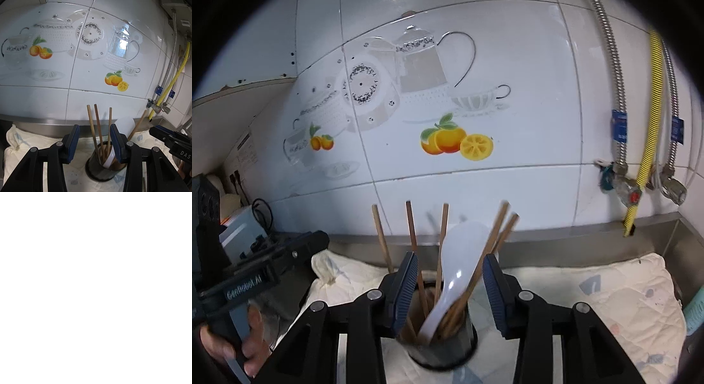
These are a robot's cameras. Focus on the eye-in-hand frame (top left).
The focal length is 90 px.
In terms of distance from the camera, by what margin does the point at 85,72 exceed the point at 42,67 (inches)?
=> approximately 1.8 inches
depth from camera for the pale quilted cloth located at 25,142
Report lengths in inches.
=> approximately 8.5 inches
Let me know the depth of the steel ledge located at 42,125. Report lengths in inches.
=> approximately 9.3 inches
What is the distance between the camera and the tiled wall located at 80,96 (inches)?
=> approximately 10.5 inches
The wooden chopsticks located at 99,131 is it farther from camera than the point at 46,76? Answer yes or no.
=> yes
Depth of the point at 139,73 from the viewer (inches)?
=> approximately 11.9 inches
